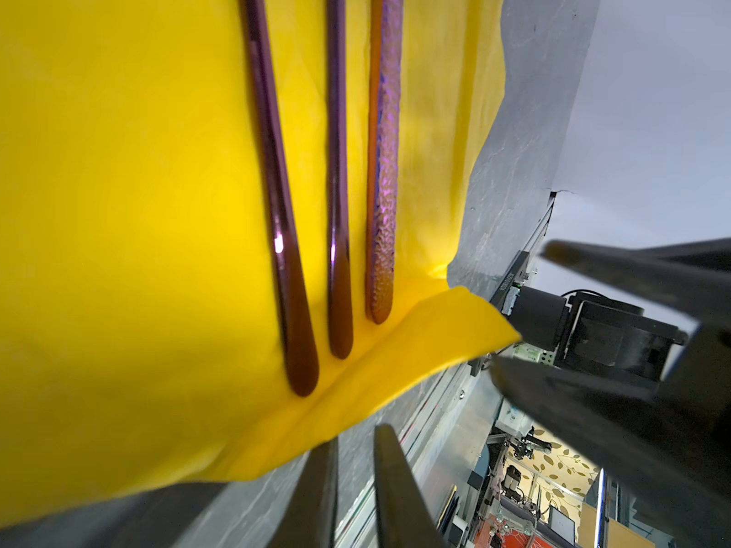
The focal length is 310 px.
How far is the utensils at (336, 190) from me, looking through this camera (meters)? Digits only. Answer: 0.086
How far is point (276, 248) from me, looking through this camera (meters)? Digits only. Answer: 0.074
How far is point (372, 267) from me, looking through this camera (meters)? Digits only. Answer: 0.112
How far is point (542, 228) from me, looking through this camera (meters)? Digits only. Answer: 0.577
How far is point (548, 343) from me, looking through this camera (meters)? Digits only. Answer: 0.354
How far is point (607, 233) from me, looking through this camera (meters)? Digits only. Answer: 0.585
